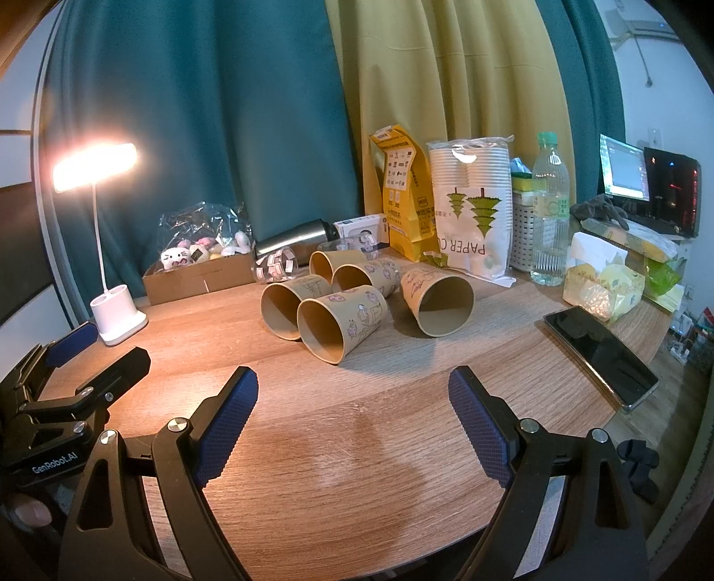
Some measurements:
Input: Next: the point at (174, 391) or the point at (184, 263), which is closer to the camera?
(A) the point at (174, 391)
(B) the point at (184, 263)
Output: (A) the point at (174, 391)
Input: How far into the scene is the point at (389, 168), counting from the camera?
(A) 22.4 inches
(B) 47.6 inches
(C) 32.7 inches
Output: (A) 22.4 inches
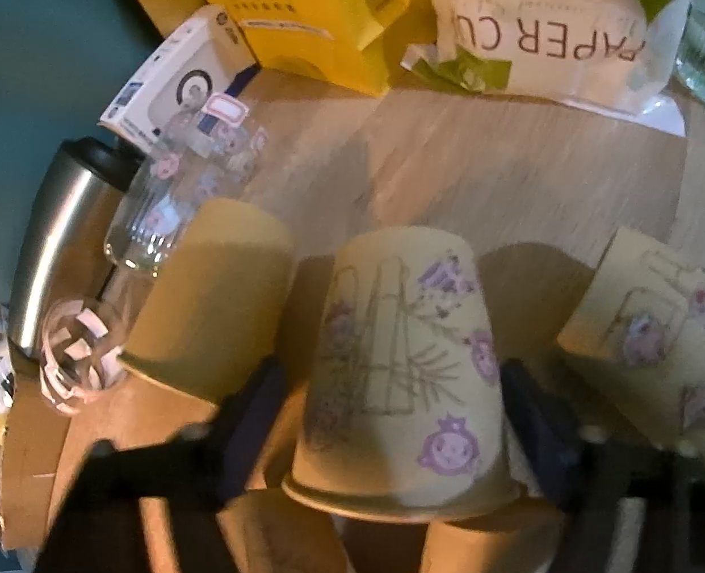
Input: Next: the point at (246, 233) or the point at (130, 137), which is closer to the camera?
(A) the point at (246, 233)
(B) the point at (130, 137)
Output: (A) the point at (246, 233)
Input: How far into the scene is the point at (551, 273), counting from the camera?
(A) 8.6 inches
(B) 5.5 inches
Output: (B) 5.5 inches
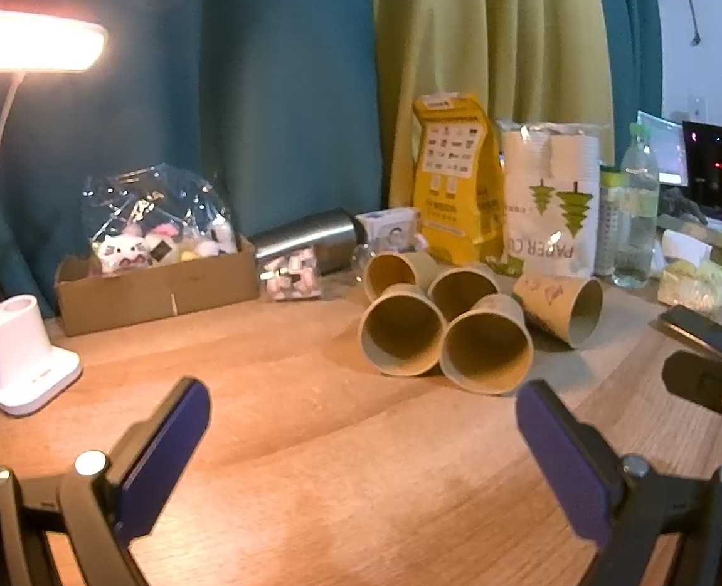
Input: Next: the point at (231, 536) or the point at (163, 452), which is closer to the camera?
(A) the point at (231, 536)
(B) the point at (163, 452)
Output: (B) the point at (163, 452)
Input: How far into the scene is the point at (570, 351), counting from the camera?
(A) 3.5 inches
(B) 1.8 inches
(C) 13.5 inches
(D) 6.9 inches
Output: (C) 13.5 inches
